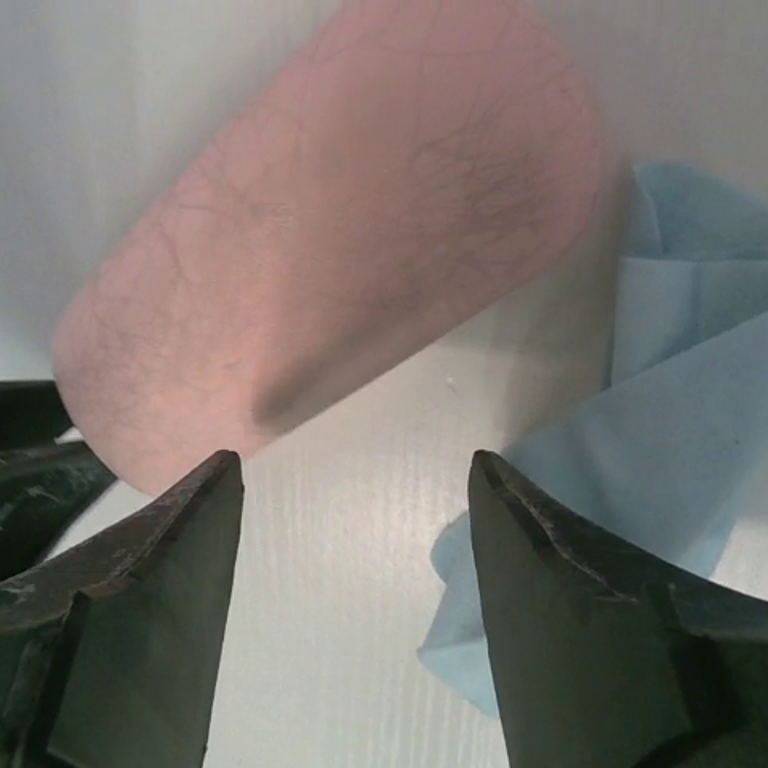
Q: What distance lies between the pink case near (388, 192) and the tips of the gripper? A rough figure will do.
A: approx 6 cm
Q: does the gripper need to shift left to line up with the light-blue cloth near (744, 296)
Yes or no?
A: No
